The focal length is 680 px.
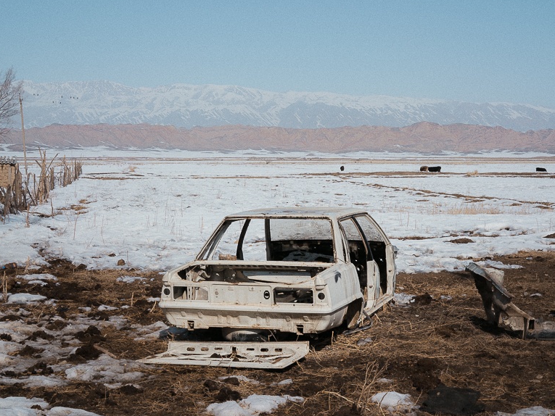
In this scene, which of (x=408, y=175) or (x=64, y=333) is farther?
(x=408, y=175)

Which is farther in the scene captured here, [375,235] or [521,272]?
[521,272]

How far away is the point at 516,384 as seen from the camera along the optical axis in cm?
569

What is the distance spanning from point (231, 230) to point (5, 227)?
5272 millimetres

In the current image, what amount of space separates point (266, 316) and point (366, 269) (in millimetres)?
1815

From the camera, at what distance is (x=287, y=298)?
648cm

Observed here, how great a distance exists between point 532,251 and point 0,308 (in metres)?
9.76

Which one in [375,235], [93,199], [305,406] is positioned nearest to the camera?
[305,406]

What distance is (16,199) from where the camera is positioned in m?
19.8

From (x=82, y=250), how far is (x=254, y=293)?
8473 mm

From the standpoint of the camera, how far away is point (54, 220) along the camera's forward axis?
19485 millimetres

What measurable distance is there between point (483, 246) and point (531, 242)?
3.90 feet

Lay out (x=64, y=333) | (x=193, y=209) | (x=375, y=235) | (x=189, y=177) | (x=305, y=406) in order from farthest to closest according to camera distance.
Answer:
(x=189, y=177) → (x=193, y=209) → (x=375, y=235) → (x=64, y=333) → (x=305, y=406)

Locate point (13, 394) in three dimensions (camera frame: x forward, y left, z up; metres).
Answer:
(5.58, 2.12, -1.50)

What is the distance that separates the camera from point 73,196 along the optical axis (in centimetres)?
3000

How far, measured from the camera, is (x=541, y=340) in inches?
277

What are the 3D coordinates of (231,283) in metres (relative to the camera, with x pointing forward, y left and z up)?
(6.66, 0.45, -0.73)

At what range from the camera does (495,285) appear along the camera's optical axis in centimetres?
722

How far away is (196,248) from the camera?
1438 cm

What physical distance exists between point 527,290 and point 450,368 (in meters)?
4.20

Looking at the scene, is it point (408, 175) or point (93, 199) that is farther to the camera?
point (408, 175)

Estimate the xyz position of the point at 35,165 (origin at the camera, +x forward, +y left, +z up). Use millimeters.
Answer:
(77588, 27050, 4745)

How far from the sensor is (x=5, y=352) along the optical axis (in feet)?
22.9
